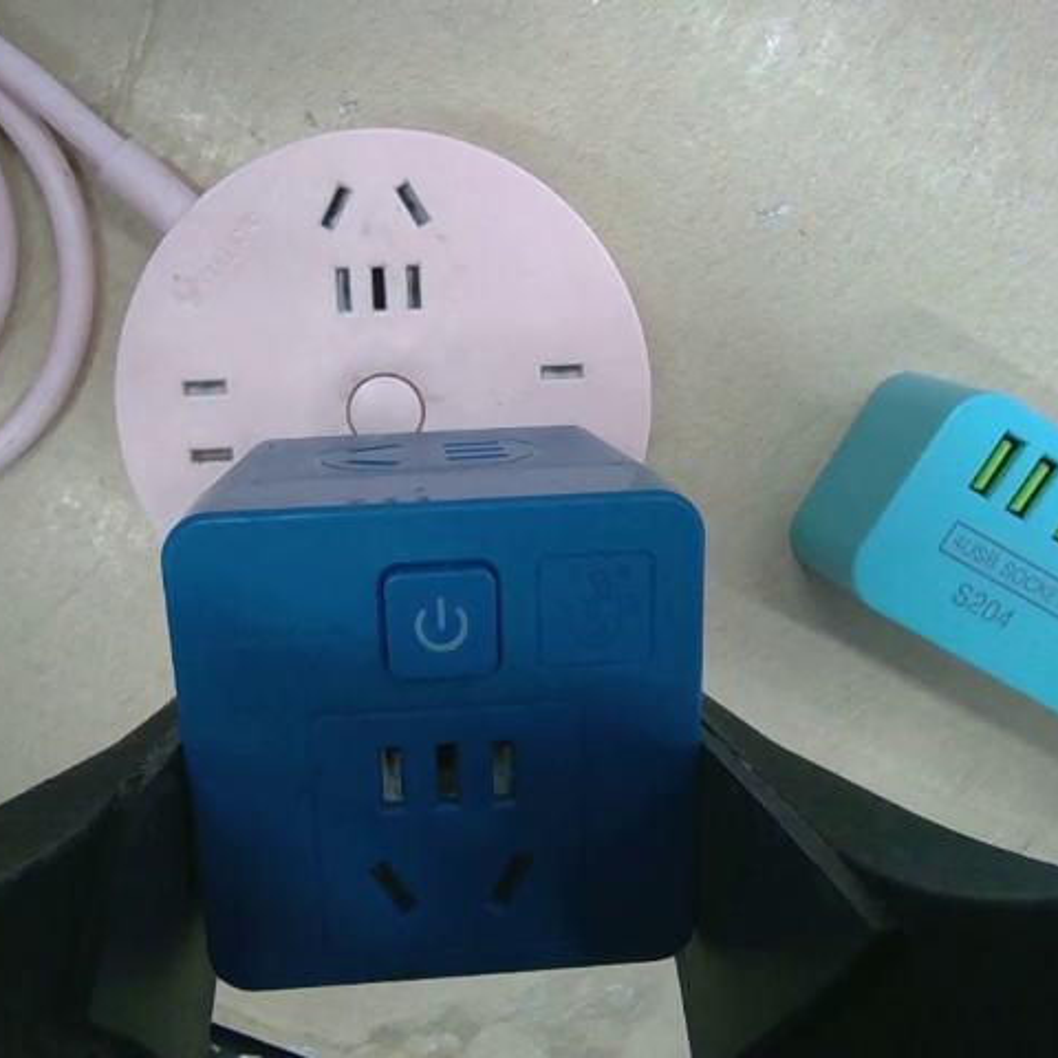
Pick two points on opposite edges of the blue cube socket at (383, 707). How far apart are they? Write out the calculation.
Real size ≈ 5.7 cm
Endpoints: (182, 720), (699, 687)
Apparent size = √((699 - 182)² + (720 - 687)²) = 518 px
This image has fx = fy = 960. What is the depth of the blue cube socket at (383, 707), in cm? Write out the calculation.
Distance from the camera = focal length × real size / apparent size = 960 × 5.7 / 518 = 10.6 cm
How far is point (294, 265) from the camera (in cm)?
17.2
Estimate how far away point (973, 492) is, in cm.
18.7
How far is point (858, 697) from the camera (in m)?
0.232
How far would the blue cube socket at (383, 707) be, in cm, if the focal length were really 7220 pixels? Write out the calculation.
Distance from the camera = focal length × real size / apparent size = 7220 × 5.7 / 518 = 79.4 cm
